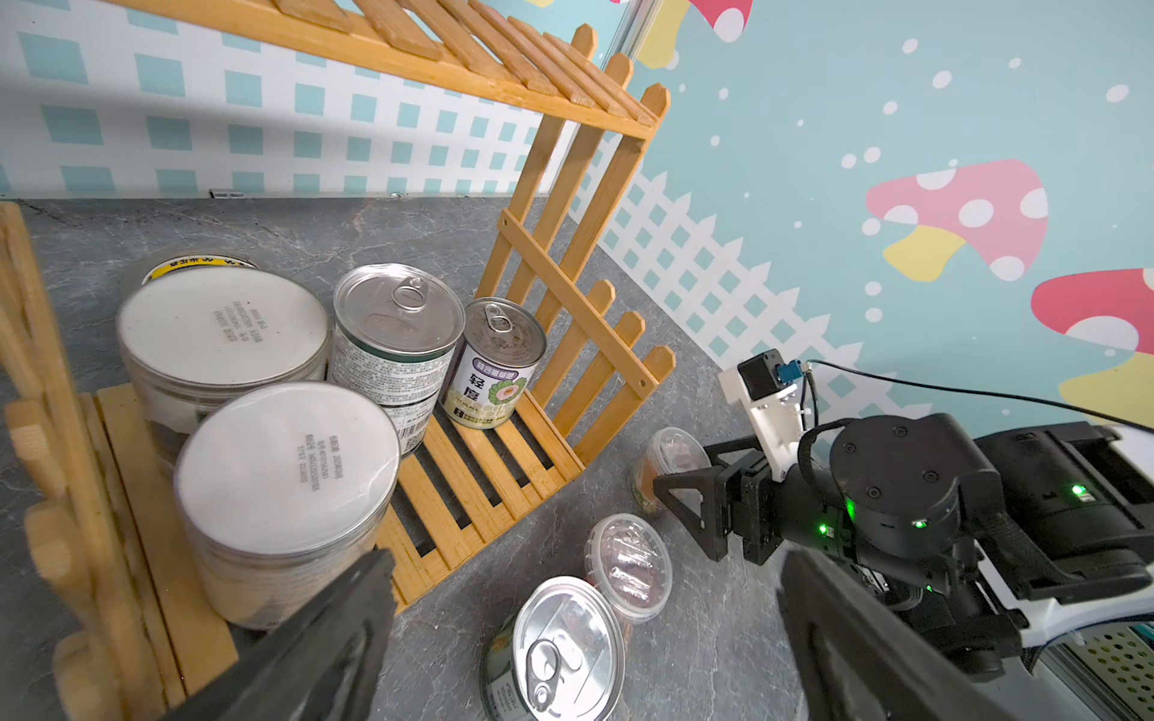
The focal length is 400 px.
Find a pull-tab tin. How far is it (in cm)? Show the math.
Location: (562, 649)
Endpoints: (488, 648), (623, 648)
Size in the image = 623 − 488 = 135 px
Physical size ≈ 8.5 cm
Distance = focal length × physical size / size in the image = 400 × 8.5 / 135 = 25.2 cm
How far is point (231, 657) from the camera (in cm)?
20.4
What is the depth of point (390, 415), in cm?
26.2
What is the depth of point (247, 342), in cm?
20.9
